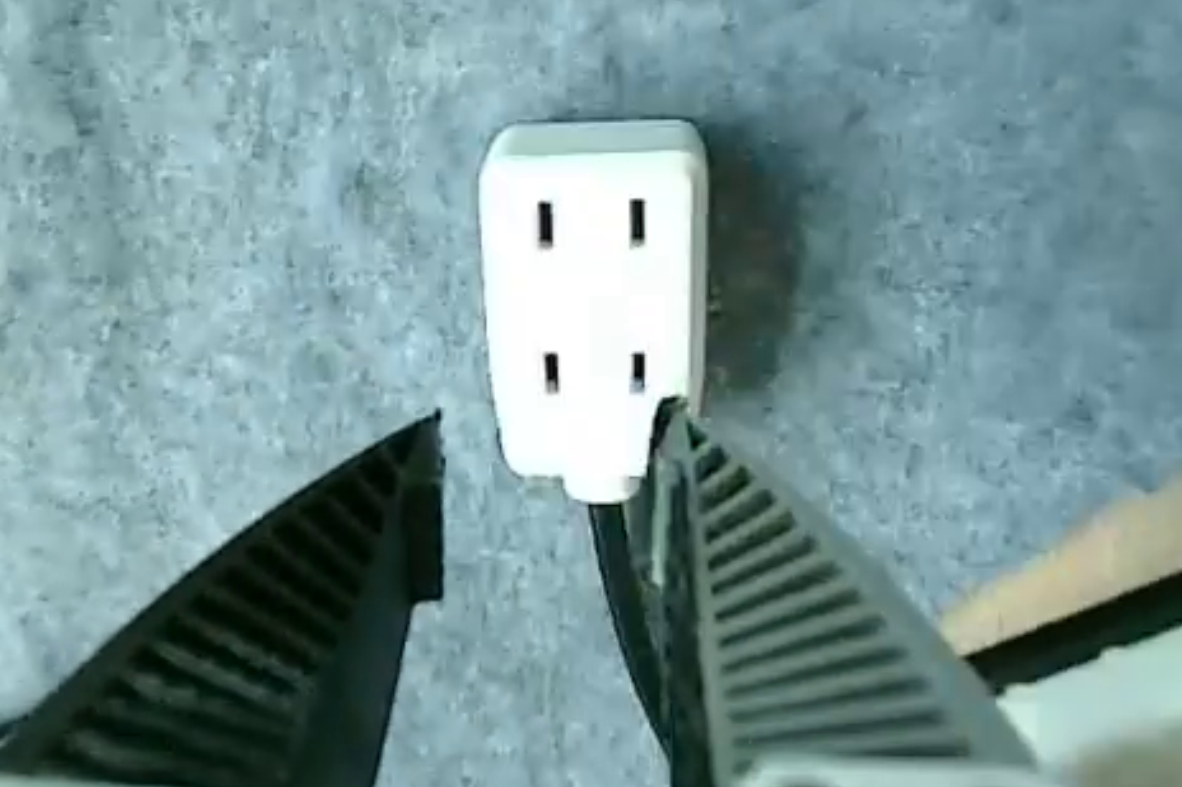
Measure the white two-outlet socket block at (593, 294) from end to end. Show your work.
Physical span ≈ 5.4 cm
Edges: (593, 123), (593, 503)
Apparent span = 503 − 123 = 380 px
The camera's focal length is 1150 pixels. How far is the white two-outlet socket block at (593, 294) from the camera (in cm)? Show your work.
Depth = focal length × physical span / apparent span = 1150 × 5.4 / 380 = 16.3 cm
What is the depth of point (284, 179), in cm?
17.3
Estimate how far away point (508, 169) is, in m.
0.146
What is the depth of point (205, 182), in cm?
17.5
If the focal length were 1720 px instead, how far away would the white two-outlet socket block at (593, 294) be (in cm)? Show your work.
Depth = focal length × physical span / apparent span = 1720 × 5.4 / 380 = 24.4 cm
